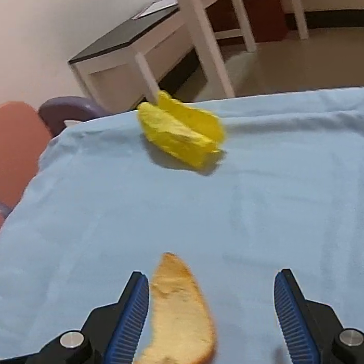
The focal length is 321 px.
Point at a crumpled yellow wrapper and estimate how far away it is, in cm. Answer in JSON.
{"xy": [182, 134], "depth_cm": 25.5}
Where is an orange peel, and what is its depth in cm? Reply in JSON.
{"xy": [177, 321], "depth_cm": 16.2}
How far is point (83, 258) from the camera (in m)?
0.240
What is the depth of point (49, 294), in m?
0.224
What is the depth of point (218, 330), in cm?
16.7
